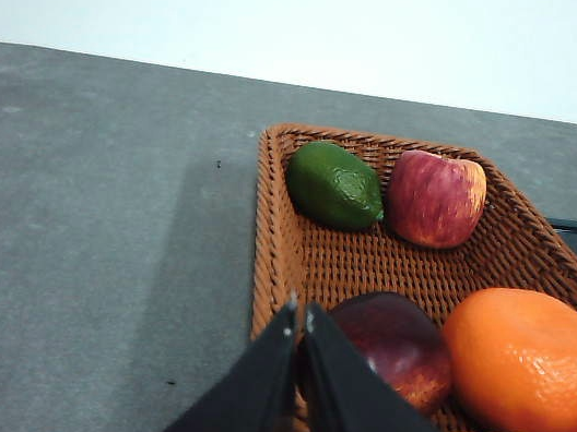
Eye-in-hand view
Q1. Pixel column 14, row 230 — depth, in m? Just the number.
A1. 0.341

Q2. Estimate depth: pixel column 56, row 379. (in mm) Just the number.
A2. 251

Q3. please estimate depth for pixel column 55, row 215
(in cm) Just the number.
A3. 36.3

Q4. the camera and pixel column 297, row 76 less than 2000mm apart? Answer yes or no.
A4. yes

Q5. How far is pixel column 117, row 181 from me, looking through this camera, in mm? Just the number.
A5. 415

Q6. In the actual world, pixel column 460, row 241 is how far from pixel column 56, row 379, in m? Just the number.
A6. 0.268

